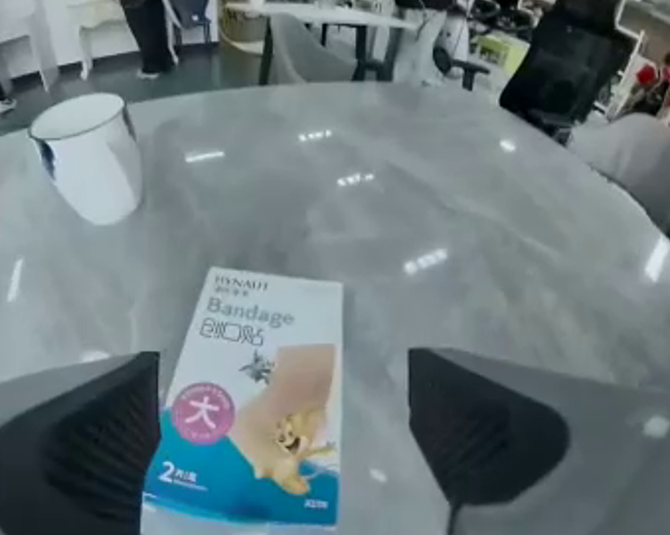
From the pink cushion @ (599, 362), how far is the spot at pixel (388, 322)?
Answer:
I don't see a pink cushion.
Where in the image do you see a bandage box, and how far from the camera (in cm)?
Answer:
(250, 391), 16.0 cm
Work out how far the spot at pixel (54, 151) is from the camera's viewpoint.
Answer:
~13.7 cm
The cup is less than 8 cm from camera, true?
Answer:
nope
